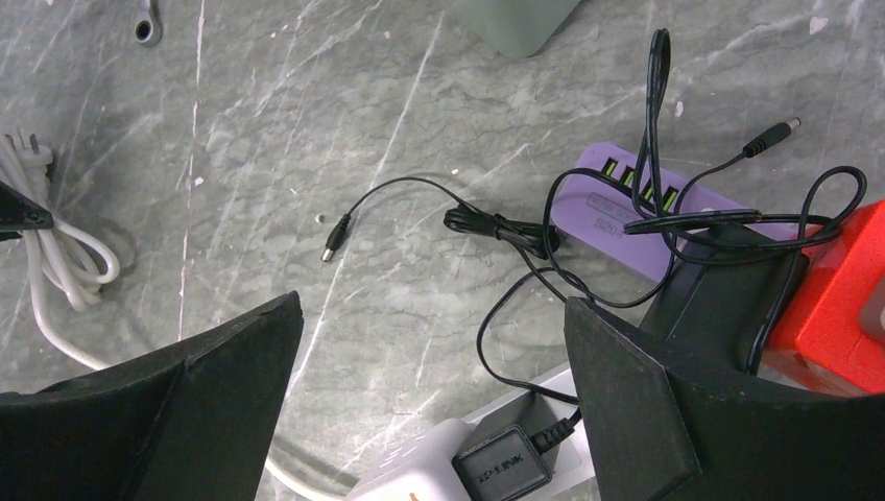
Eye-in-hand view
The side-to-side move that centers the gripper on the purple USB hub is 0.074 m to the right.
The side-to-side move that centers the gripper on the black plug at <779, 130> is 0.169 m to the right.
